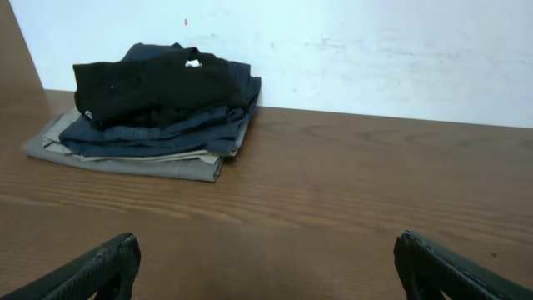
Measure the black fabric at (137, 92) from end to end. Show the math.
True size ≈ 21.7 cm
Opposite edges: (76, 102), (232, 79)
Size in the image = √((232 − 76)² + (102 − 79)²) = 158 px
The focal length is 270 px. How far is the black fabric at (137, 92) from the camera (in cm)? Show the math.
Depth = focal length × true size ÷ size in the image = 270 × 21.7 ÷ 158 = 37.1 cm
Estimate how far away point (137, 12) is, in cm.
51.1
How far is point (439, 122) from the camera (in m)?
0.596
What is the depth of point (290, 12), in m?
0.502
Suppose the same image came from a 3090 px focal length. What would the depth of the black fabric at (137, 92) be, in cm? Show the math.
Depth = focal length × true size ÷ size in the image = 3090 × 21.7 ÷ 158 = 424.4 cm
